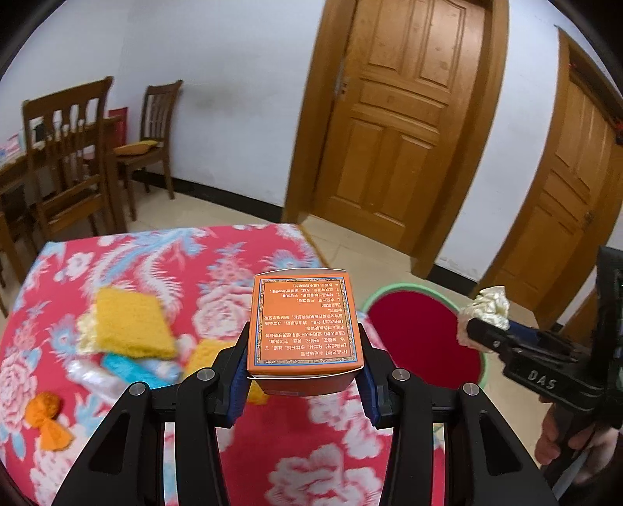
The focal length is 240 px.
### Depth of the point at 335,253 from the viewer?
The depth is 1415 millimetres.

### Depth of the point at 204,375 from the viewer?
The depth is 71 millimetres.

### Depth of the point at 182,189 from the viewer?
The depth is 1676 millimetres.

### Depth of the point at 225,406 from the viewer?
The depth is 62 millimetres.

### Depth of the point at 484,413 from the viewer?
The depth is 48 millimetres.

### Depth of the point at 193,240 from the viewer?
The depth is 376 millimetres.

